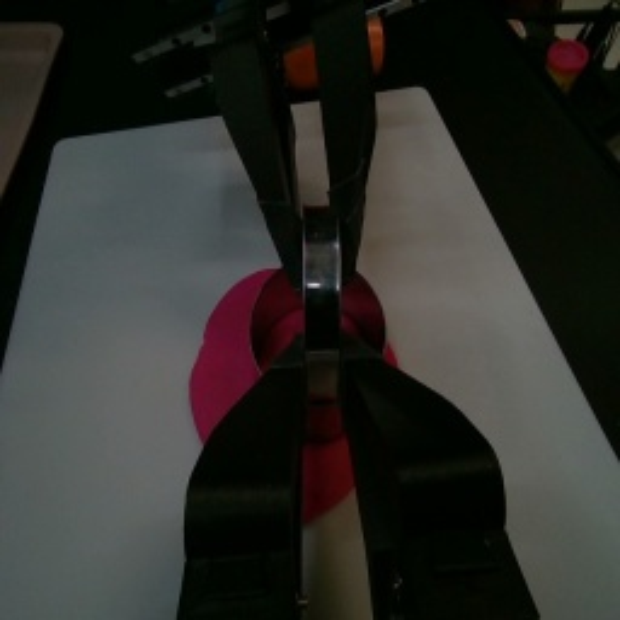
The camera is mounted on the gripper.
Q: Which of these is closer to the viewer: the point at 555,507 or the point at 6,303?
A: Checking the point at 555,507 against the point at 6,303, the one with less depth is the point at 555,507.
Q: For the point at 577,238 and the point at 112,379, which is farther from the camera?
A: For the point at 577,238 versus the point at 112,379, the deeper object is the point at 577,238.
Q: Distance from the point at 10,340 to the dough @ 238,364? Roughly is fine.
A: From the dough @ 238,364 to the point at 10,340 it is 9 centimeters.
